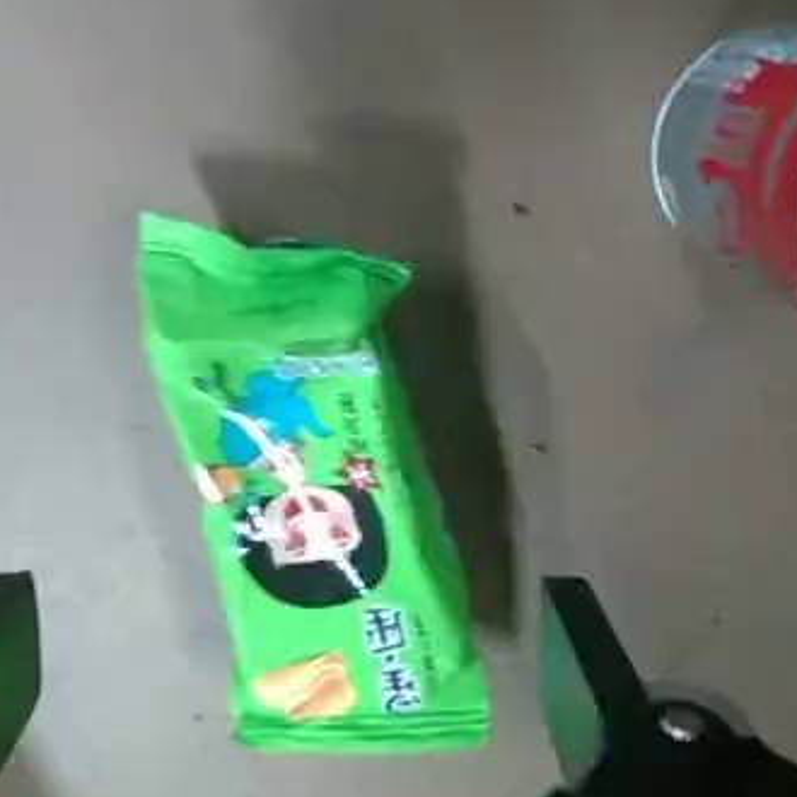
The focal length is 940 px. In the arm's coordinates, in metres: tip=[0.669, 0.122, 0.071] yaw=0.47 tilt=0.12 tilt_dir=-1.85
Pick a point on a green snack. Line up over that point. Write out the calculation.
Green snack: at (339, 576)
Spot straight below the gripper: (318, 502)
Offset right in the image ≈ 0.004 m
Offset up in the image ≈ -0.018 m
Image right, in the arm's axes = (cos(yaw), sin(yaw)) = (cos(0.47), sin(0.47)) = (0.892, 0.453)
Image up, in the arm's axes = (-sin(yaw), cos(yaw)) = (-0.453, 0.892)
Move = offset right · image right + offset up · image up = 0.004 · (0.892, 0.453) + (-0.018) · (-0.453, 0.892) = (0.012, -0.014) m
New position = tip + move = (0.669, 0.122) + (0.012, -0.014) = (0.681, 0.108) m
Length of the move = √(0.012² + (-0.014)²) = 0.018 m
Lined up before the move (within 0.02 m)? 0.018 < 0.02, so yes
